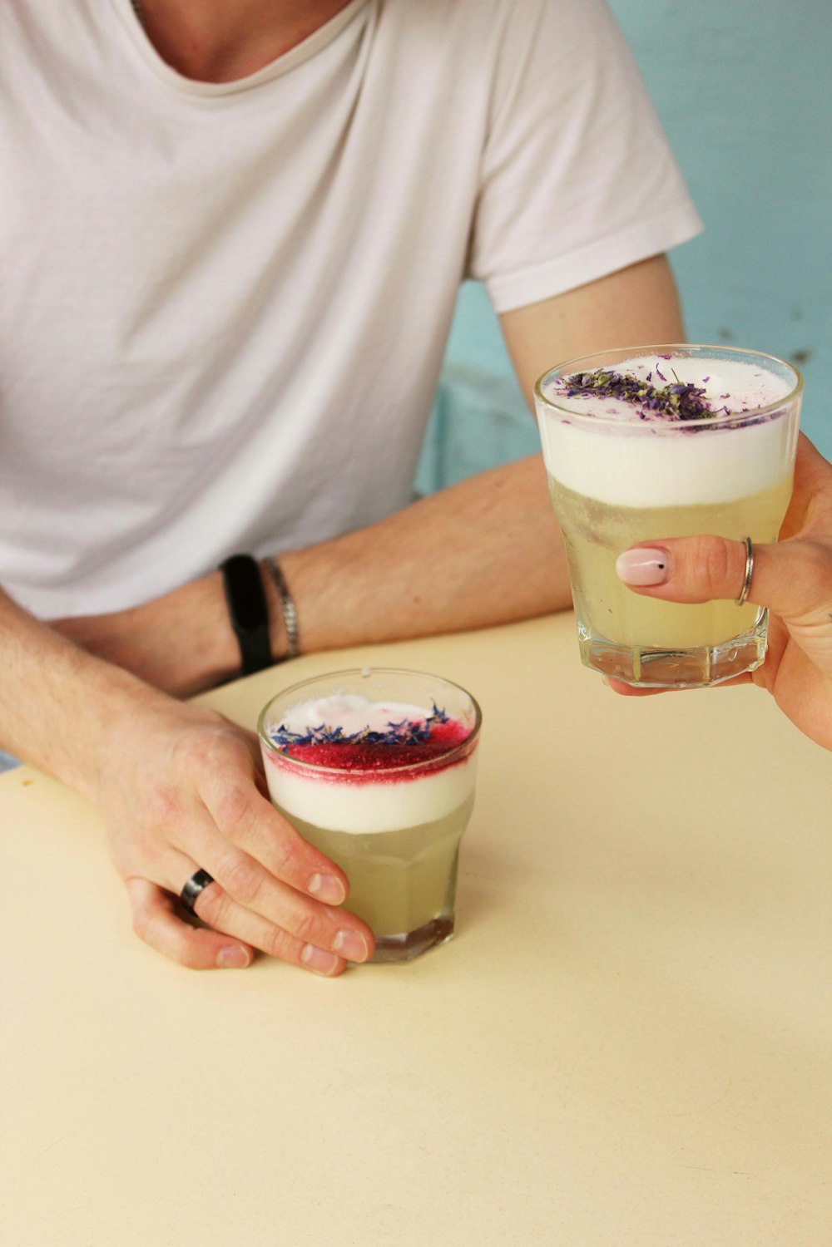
> Does the glass rim seen at <674, 424> or the black wristband sit farther from the camera?
the black wristband
> Not the pixel distance, the real one: how far is the cocktail glass seen at <667, 500> from the glass rim seen at <674, 424>?
approximately 2.5cm
> Give me the width of the black wristband, please.
approximately 1.8cm
> Find the true width of the cocktail glass seen at <667, 500>.
approximately 7.6cm
> What gripper opening do I need for the glass on table seen at <381, 791>?
approximately 6.9cm
> length the glass rim seen at <674, 424> please
approximately 8.2cm
